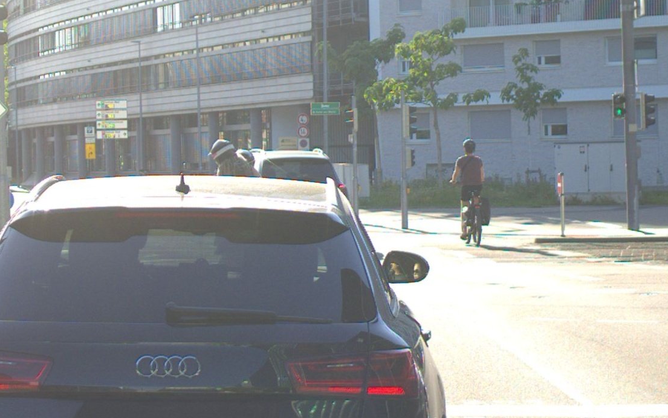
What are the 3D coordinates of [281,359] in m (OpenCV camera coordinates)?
(-0.16, 0.46, 6.32)

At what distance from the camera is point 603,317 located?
62.2ft

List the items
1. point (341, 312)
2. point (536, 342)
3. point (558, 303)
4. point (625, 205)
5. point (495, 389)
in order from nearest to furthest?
point (341, 312) → point (495, 389) → point (536, 342) → point (558, 303) → point (625, 205)

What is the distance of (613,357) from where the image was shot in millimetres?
15436

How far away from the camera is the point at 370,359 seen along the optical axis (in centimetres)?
642

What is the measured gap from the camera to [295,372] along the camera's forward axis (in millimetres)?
6432

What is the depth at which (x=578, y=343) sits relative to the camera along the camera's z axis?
16.4 metres

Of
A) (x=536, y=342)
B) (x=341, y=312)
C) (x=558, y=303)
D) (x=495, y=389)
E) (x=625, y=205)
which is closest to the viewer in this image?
(x=341, y=312)

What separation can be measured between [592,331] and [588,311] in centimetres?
202

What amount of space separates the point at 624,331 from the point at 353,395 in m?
11.4

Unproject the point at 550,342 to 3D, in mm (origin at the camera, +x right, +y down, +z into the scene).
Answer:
(1726, 1060, 16579)

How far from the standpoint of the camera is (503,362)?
49.3ft

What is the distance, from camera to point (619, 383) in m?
13.8

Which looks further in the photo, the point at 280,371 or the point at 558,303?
the point at 558,303

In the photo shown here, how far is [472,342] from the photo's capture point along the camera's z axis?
650 inches

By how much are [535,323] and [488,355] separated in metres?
2.87

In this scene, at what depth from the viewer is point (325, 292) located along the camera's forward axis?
21.1 ft

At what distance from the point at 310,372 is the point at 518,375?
799 centimetres

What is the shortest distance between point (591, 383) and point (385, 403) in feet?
25.1

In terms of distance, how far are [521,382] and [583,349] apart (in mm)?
2144

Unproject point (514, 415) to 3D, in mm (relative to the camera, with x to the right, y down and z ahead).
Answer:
(1060, 1206, 12205)

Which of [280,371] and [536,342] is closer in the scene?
[280,371]

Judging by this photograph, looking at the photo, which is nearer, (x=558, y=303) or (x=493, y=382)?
(x=493, y=382)
